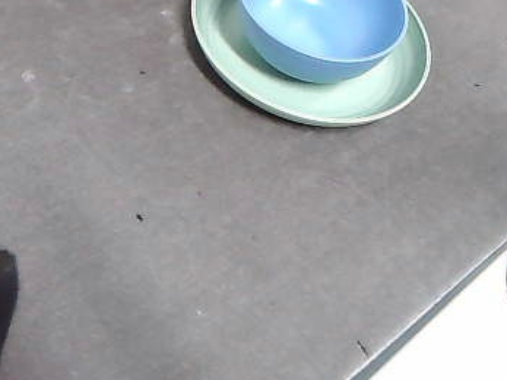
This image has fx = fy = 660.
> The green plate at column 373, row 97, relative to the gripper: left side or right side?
right
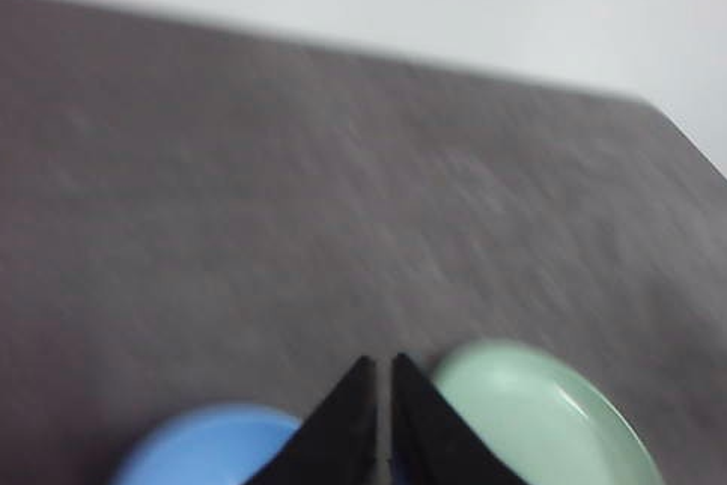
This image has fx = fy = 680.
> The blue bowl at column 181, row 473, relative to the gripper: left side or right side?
left
